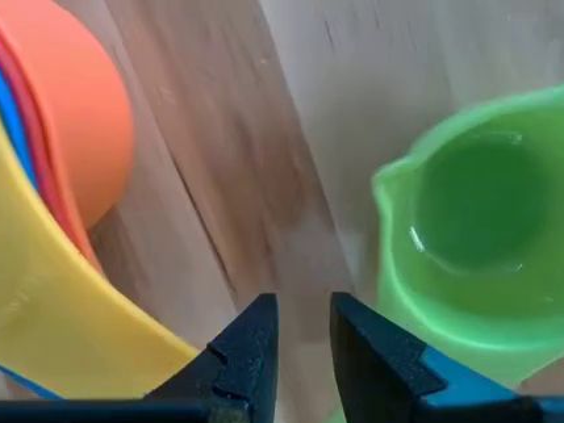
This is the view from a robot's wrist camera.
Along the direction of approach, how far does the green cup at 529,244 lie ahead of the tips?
Moving straight along its axis, the tool tip reaches the level of the green cup at 529,244 after 2.2 centimetres.
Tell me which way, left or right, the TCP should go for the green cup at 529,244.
With respect to the fingers, the green cup at 529,244 is located on the right.
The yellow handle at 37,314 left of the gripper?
Yes
